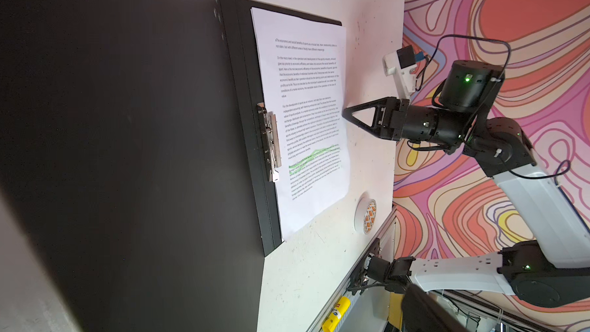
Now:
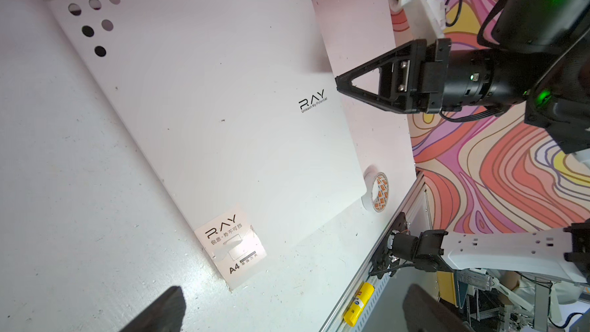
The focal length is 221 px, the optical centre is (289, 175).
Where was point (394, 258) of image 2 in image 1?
[366, 278]
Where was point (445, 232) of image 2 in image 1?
[413, 258]
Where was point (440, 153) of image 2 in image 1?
[414, 193]
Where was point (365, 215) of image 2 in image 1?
[354, 234]
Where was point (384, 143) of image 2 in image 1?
[377, 175]
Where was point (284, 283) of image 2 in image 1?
[288, 284]
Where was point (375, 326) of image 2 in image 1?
out of view
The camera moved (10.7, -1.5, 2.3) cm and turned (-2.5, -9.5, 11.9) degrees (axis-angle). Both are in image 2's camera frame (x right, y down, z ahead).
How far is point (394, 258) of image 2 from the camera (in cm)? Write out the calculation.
Same point in image 1: (366, 278)
Lens distortion: small, but non-square pixels can throw off triangulation
Depth ~ 60.8 cm
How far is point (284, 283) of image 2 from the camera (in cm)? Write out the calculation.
Same point in image 1: (288, 284)
Lens distortion: small, but non-square pixels can throw off triangulation
Depth ~ 36.7 cm
